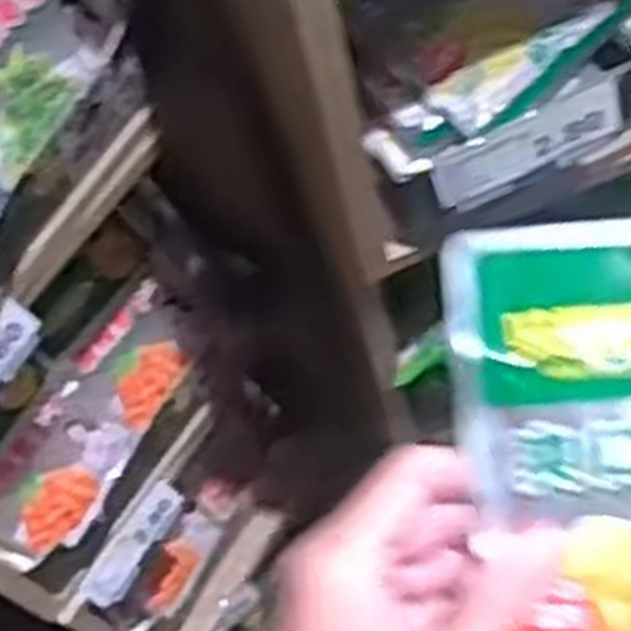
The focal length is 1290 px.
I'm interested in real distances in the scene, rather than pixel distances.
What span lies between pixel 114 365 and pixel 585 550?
0.559 m

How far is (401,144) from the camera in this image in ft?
1.968

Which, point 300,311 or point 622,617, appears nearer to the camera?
point 622,617

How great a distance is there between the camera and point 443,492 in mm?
379

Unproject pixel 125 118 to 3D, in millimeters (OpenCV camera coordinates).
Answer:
(-95, -100, 661)

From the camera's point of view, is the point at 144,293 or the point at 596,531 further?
the point at 144,293

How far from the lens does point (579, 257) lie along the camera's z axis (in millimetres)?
372

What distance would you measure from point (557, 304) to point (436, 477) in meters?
0.062

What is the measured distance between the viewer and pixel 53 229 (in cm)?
66.4

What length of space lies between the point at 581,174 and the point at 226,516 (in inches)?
23.97

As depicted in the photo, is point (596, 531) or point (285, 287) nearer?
point (596, 531)

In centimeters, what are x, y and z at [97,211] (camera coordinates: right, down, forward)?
(-11.3, -5.5, 68.7)

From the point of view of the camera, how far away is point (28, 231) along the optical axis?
63.3 cm

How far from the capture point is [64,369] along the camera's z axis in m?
0.871

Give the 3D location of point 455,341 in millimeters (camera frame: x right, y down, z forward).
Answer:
(40, 8, 371)

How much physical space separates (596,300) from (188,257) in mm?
556

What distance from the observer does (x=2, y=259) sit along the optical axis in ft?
2.000

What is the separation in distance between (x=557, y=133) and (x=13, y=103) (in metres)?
0.253

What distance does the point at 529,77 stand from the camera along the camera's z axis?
58.6 centimetres

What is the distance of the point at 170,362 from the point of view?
90.5cm

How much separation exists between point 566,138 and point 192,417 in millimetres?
436
